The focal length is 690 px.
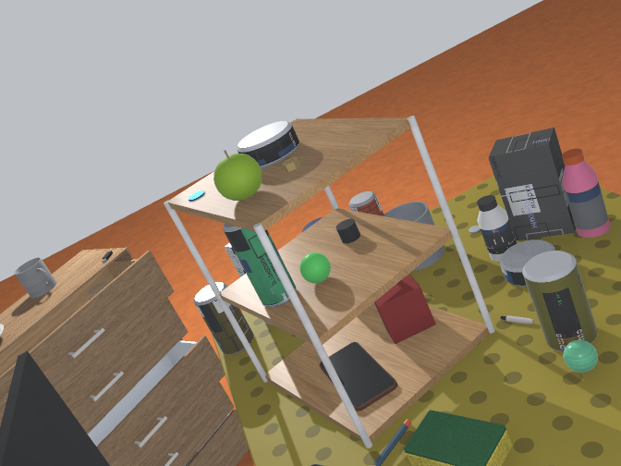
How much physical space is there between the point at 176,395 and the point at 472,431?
4.750ft

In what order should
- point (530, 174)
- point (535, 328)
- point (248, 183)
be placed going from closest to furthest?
point (248, 183) < point (535, 328) < point (530, 174)

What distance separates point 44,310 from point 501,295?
1413 millimetres

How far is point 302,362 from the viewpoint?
111.9cm

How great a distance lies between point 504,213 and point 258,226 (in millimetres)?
521

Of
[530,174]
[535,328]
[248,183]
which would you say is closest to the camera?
[248,183]

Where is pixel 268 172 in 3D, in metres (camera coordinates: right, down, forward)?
(-0.056, -0.081, 0.923)

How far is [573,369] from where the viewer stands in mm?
862

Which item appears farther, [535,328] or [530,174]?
[530,174]

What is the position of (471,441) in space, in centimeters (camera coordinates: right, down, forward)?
(18.6, 24.1, 80.2)

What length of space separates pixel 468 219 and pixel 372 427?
544mm

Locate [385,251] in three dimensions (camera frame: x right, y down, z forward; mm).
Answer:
(105, 25, 965)

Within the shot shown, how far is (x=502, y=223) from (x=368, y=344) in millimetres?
294

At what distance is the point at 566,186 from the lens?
3.580 feet

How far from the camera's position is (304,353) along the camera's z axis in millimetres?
1140

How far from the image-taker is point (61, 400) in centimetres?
133.8

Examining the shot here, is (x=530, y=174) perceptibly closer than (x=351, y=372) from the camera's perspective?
No

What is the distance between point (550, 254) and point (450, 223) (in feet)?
0.434

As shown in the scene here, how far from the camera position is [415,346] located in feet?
3.400

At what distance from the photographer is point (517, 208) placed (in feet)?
3.808

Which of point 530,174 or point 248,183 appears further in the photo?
point 530,174

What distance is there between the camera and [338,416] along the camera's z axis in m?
0.969

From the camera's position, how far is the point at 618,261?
103.4 centimetres
